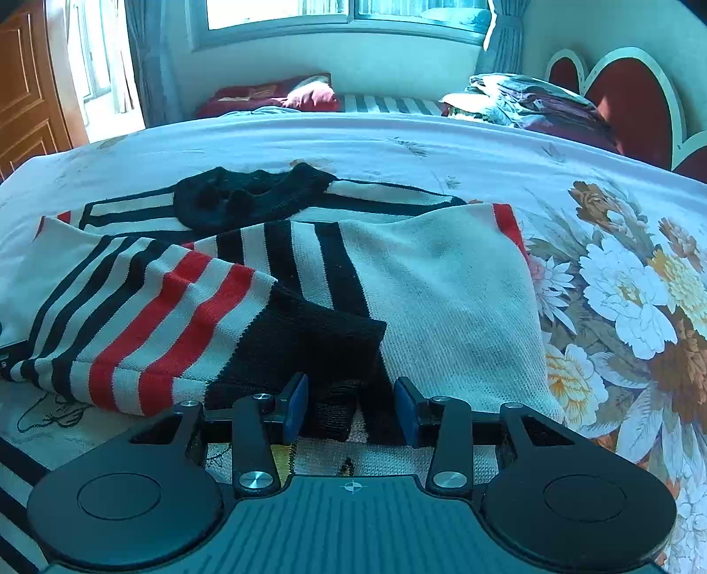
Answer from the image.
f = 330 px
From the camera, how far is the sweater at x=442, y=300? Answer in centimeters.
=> 18.8 cm
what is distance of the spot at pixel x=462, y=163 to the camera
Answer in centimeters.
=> 34.3 cm
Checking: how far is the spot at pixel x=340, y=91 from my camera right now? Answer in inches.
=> 59.6 in
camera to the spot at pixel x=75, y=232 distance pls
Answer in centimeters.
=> 23.0 cm
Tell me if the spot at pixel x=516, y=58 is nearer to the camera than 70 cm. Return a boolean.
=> false
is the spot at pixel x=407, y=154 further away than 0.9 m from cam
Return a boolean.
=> false
